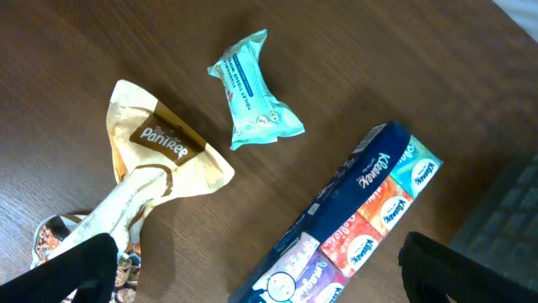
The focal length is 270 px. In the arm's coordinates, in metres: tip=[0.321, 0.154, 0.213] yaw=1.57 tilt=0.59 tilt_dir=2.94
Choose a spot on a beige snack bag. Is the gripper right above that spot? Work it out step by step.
Beige snack bag: pixel (171, 167)
Going straight down, the gripper lands at: (242, 204)
Error right in the picture: about -0.074 m
Error up in the picture: about 0.037 m
Picture right, in the arm's axes = (cos(yaw), sin(yaw)) = (cos(1.57), sin(1.57)) = (0.001, 1.000)
Picture up, in the arm's axes = (-sin(yaw), cos(yaw)) = (-1.000, 0.001)
Move = error right * picture right + error up * picture up = -0.074 * (0.001, 1.000) + 0.037 * (-1.000, 0.001) = (-0.037, -0.074) m
Goal = tip + move = (0.321, 0.154) + (-0.037, -0.074) = (0.284, 0.080) m
Distance to move = sqrt((-0.037)^2 + (-0.074)^2) = 0.083 m
Lined up (within 0.02 m)? 0.083 >= 0.02, so no
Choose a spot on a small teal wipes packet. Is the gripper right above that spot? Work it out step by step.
Small teal wipes packet: pixel (264, 118)
Going straight down, the gripper lands at: (242, 204)
Error right in the picture: about 0.018 m
Error up in the picture: about 0.090 m
Picture right, in the arm's axes = (cos(yaw), sin(yaw)) = (cos(1.57), sin(1.57)) = (0.001, 1.000)
Picture up, in the arm's axes = (-sin(yaw), cos(yaw)) = (-1.000, 0.001)
Move = error right * picture right + error up * picture up = 0.018 * (0.001, 1.000) + 0.090 * (-1.000, 0.001) = (-0.090, 0.018) m
Goal = tip + move = (0.321, 0.154) + (-0.090, 0.018) = (0.231, 0.172) m
Distance to move = sqrt((-0.090)^2 + 0.018^2) = 0.092 m
Lined up (within 0.02 m)? 0.092 >= 0.02, so no
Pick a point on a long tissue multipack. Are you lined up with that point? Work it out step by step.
Long tissue multipack: pixel (328, 244)
Going straight down, the gripper lands at: (242, 204)
Error right in the picture: about 0.082 m
Error up in the picture: about -0.035 m
Picture right, in the arm's axes = (cos(yaw), sin(yaw)) = (cos(1.57), sin(1.57)) = (0.001, 1.000)
Picture up, in the arm's axes = (-sin(yaw), cos(yaw)) = (-1.000, 0.001)
Move = error right * picture right + error up * picture up = 0.082 * (0.001, 1.000) + (-0.035) * (-1.000, 0.001) = (0.035, 0.082) m
Goal = tip + move = (0.321, 0.154) + (0.035, 0.082) = (0.356, 0.236) m
Distance to move = sqrt(0.035^2 + 0.082^2) = 0.089 m
Lined up (within 0.02 m)? 0.089 >= 0.02, so no
